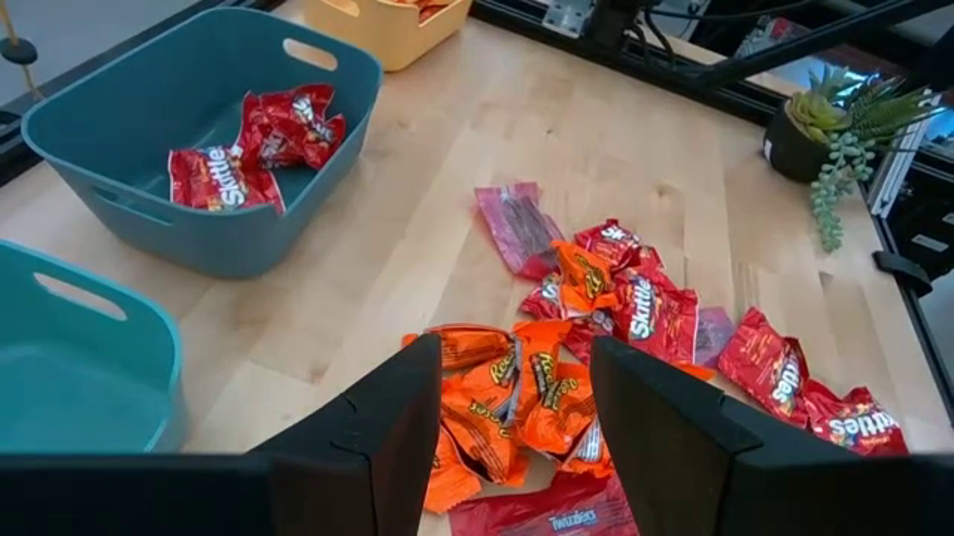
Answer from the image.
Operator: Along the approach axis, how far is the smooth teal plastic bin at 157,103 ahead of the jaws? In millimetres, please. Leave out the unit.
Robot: 263
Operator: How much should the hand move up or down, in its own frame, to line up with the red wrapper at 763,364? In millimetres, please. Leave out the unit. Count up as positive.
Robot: -134
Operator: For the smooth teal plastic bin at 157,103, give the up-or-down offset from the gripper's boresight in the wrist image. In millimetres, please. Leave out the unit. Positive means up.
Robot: +53
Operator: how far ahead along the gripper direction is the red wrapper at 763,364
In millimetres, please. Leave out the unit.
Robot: 224
